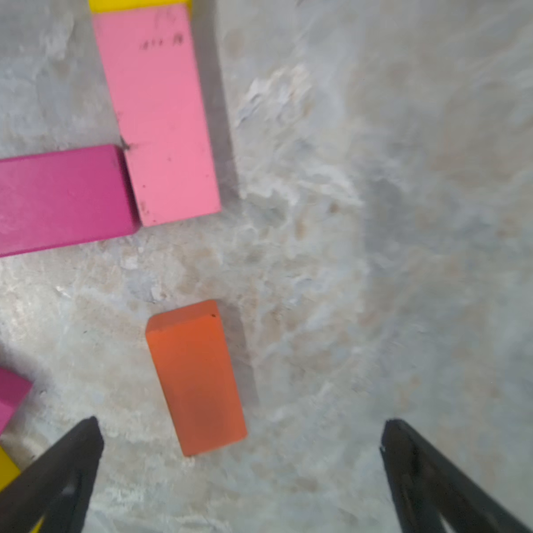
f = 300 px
The segment joining the pink block at column 158, row 116 and the orange block at column 196, row 378 has a length of 3.6 in.
When the pink block at column 158, row 116 and the orange block at column 196, row 378 are compared by camera distance, the farther is the orange block.
Measured across, the orange block at column 196, row 378 comes to 1.2 in.
Along its longest axis, the orange block at column 196, row 378 measures 2.4 in.
